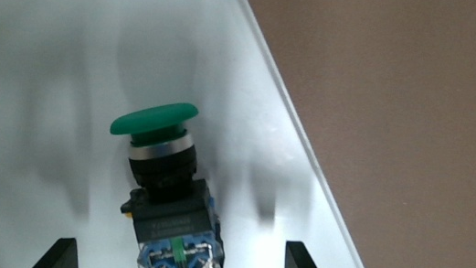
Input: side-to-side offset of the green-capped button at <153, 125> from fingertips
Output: 12 mm left.
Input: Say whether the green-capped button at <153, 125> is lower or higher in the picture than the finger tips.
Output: Higher.
